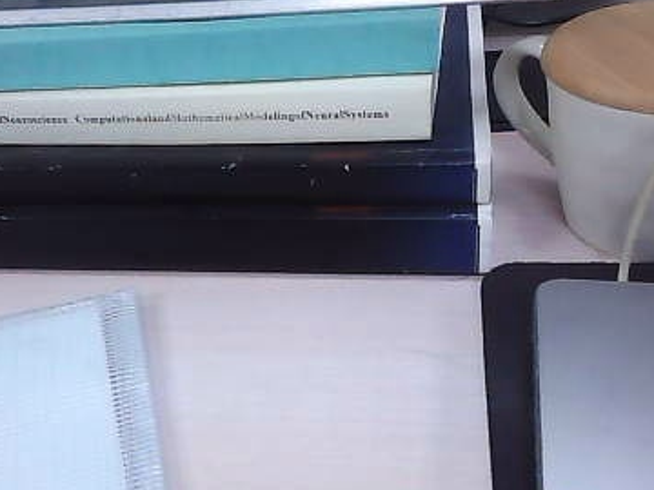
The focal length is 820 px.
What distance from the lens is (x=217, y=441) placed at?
285 millimetres

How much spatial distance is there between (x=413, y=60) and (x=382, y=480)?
178 mm

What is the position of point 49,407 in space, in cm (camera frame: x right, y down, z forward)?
(-10.4, 6.1, 30.5)

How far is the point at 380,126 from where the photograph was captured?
14.07 inches

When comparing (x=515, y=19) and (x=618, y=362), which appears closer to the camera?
(x=618, y=362)

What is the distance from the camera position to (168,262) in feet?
1.22

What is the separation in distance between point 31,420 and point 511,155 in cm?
27.5

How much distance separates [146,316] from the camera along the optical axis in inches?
13.70

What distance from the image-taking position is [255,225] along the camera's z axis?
0.36 m

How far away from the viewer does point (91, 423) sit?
0.30 metres

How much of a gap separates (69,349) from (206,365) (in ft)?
0.20

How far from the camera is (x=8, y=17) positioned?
14.73 inches

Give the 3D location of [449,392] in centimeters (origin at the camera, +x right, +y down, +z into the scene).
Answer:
(4.4, 5.4, 29.9)

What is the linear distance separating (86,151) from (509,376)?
21.2 centimetres

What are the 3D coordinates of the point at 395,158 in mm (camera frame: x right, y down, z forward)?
(28, -36, 350)

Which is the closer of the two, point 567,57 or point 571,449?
point 571,449

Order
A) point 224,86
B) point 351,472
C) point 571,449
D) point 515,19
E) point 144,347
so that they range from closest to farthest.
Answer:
point 571,449, point 351,472, point 144,347, point 224,86, point 515,19

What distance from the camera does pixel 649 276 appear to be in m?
0.33

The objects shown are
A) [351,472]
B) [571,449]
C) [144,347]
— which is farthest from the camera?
[144,347]

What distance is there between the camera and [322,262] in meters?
0.36

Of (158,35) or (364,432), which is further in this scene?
(158,35)

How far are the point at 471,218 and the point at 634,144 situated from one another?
67 millimetres

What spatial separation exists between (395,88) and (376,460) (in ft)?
0.53
